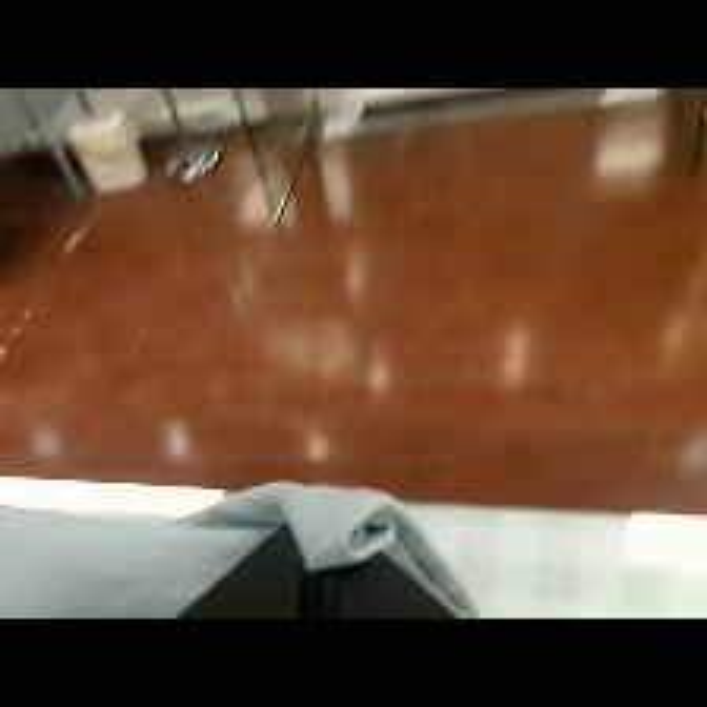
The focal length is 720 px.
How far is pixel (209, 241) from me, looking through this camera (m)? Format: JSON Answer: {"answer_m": 1.23}
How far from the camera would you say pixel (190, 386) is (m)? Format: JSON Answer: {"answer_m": 0.99}
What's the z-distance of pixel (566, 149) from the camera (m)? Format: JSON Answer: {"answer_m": 1.18}
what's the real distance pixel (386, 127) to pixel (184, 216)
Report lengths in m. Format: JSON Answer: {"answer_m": 0.41}
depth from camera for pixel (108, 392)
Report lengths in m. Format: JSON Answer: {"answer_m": 1.02}
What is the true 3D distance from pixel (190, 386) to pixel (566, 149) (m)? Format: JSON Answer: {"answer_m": 0.72}
